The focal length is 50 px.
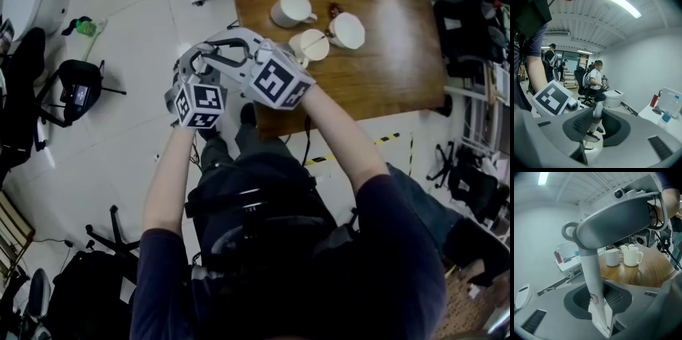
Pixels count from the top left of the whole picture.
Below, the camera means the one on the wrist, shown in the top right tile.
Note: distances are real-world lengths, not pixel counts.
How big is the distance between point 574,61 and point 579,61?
0.50 metres

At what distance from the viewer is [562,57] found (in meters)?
3.79

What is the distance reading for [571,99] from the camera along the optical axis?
0.364ft

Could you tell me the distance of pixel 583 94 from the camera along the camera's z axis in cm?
132.2

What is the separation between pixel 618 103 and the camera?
4.844 ft

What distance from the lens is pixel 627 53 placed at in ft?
5.34

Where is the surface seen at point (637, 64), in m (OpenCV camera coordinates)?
(1.280, -0.631, 1.271)

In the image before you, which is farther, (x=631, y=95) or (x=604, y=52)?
(x=604, y=52)

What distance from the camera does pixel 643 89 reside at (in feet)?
3.61

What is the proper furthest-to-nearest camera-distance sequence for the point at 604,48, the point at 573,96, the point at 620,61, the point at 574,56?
1. the point at 574,56
2. the point at 604,48
3. the point at 620,61
4. the point at 573,96

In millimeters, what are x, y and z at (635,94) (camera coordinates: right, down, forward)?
(1168, 326, 1314)

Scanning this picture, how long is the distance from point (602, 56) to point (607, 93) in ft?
10.49

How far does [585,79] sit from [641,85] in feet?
5.28

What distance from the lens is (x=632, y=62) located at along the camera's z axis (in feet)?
4.70

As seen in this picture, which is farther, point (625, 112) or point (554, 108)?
point (625, 112)

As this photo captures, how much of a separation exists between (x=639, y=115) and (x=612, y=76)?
2.25 meters

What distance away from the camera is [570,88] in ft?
7.44
